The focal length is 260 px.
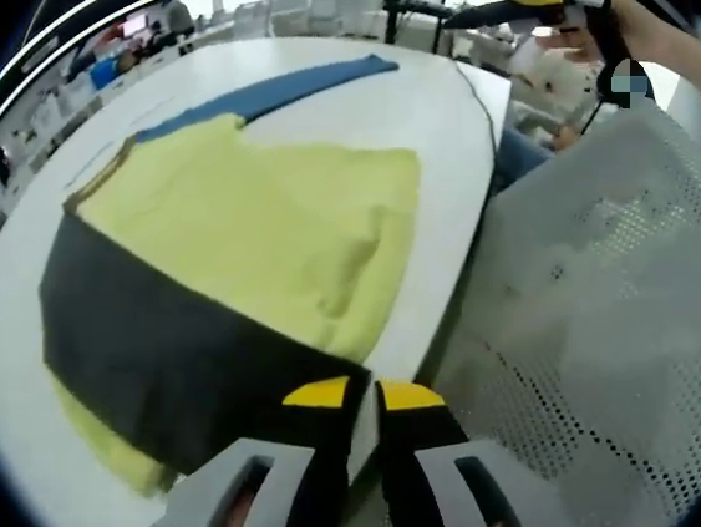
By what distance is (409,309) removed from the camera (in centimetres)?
14.2

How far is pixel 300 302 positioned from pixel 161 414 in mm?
99

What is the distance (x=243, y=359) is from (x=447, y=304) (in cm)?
11.3

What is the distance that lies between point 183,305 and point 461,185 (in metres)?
0.215

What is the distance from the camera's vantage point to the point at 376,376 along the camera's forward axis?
0.404ft

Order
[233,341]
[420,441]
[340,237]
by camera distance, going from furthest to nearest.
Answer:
[340,237]
[233,341]
[420,441]

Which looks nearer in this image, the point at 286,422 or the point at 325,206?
the point at 286,422

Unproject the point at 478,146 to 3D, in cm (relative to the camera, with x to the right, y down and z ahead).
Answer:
(13.3, -12.3, 23.3)

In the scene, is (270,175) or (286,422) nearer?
(286,422)

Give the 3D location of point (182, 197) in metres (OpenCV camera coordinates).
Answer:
(-0.137, -0.054, 0.179)

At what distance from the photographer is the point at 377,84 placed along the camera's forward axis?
0.316 m

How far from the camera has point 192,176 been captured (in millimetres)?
192

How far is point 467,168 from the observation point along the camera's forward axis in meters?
0.211

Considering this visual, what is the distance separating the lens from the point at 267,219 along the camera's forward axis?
0.165 meters

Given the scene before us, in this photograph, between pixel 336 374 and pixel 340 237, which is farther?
pixel 340 237

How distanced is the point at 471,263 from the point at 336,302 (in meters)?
0.107

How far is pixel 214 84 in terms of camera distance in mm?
358

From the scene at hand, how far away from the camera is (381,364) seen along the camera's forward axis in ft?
0.415

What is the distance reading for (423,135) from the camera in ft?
0.778

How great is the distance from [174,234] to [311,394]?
5.81 inches

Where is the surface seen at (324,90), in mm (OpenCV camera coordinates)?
(-38, -233, 301)

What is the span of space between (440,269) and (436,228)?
3.3 cm

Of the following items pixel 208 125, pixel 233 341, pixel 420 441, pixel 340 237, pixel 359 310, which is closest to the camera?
pixel 420 441
